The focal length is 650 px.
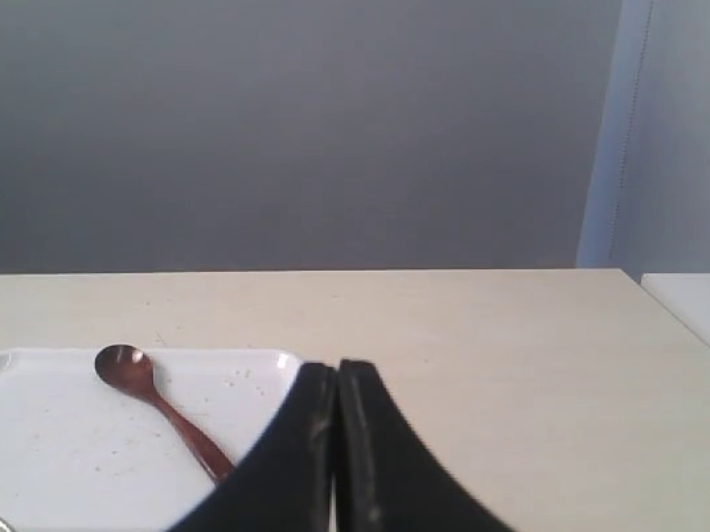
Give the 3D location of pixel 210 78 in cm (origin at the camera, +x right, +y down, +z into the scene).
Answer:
(-17.3, -22.6, 77.1)

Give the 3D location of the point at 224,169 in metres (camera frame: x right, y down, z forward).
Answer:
(-0.165, -0.122, 0.815)

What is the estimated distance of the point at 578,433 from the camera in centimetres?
48.8

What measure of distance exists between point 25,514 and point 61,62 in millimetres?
547

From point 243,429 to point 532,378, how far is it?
23.9cm

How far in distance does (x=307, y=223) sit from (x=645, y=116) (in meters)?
0.445

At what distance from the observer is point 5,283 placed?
2.236 ft

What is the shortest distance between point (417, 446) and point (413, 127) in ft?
2.465

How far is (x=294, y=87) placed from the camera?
781 millimetres

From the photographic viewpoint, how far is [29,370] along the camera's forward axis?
1.765 feet

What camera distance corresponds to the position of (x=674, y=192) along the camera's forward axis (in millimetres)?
782

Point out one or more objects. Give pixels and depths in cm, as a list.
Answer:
- spoon (165,408): 47.8 cm
- tray (40,453): 45.1 cm

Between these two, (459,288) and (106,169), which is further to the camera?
(106,169)

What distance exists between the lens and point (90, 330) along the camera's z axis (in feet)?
1.961

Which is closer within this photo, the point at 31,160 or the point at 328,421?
the point at 328,421

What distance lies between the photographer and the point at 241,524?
69mm

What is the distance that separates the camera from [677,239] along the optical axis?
788 millimetres

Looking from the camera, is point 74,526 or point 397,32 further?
point 397,32
